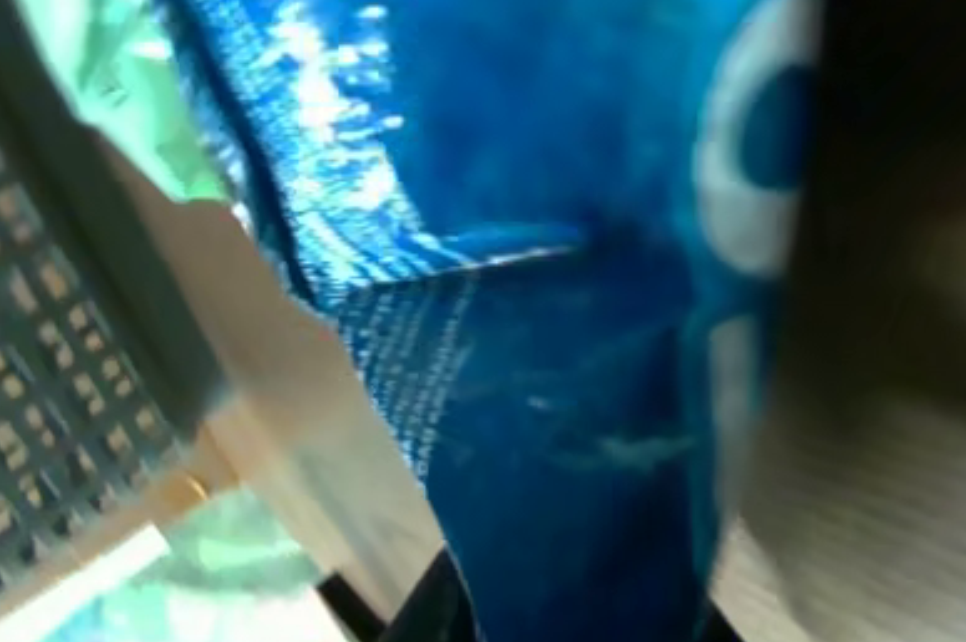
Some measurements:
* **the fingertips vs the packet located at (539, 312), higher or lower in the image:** Lower.
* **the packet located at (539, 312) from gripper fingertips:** 40 millimetres.
